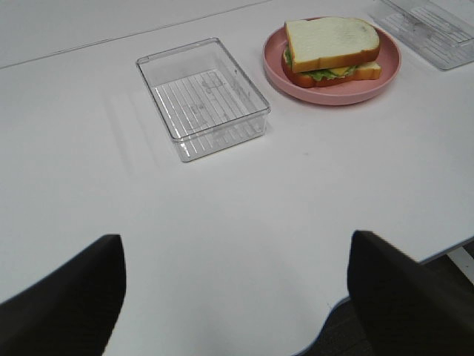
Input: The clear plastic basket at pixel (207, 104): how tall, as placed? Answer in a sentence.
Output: It stands 46mm high.
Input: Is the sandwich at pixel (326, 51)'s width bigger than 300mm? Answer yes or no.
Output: no
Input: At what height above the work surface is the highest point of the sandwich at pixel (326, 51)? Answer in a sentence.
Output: It reaches 56mm.
